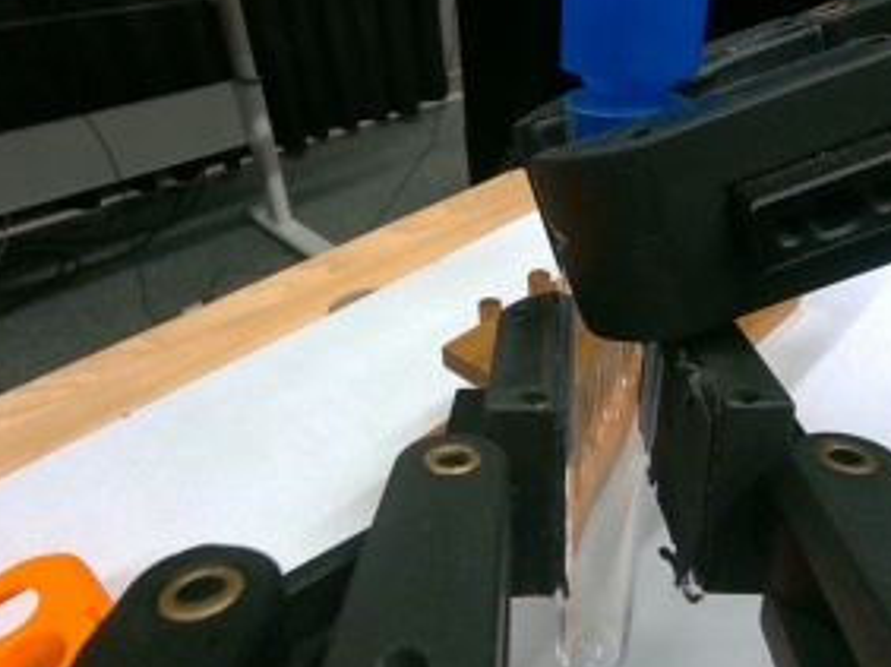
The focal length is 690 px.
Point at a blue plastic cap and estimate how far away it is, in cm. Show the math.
Location: (633, 26)
Endpoints: (560, 48), (703, 48)
Apparent size = 703 - 560 = 143 px
True size ~ 1.5 cm
Distance = focal length * true size / apparent size = 690 * 1.5 / 143 = 7.2 cm
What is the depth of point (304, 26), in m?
2.123
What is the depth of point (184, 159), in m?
1.619
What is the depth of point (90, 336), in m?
1.446
